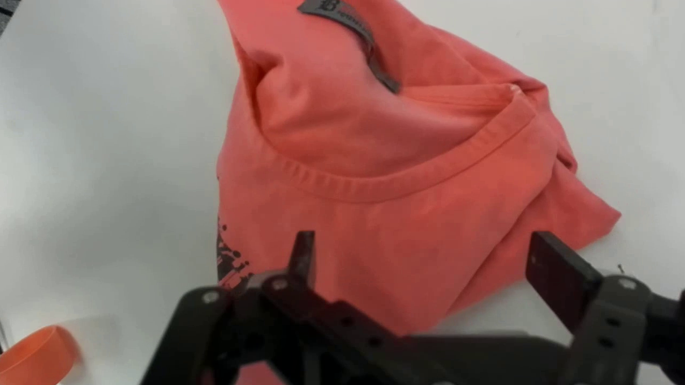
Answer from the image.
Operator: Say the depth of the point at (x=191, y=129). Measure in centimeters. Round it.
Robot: ~28 cm
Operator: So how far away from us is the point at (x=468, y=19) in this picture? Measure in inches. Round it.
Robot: ~9 in
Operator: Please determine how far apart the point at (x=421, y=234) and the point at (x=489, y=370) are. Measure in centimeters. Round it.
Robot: ~11 cm
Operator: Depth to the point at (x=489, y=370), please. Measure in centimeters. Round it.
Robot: ~8 cm
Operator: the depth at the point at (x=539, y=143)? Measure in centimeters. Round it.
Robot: ~19 cm
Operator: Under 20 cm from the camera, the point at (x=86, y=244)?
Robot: no
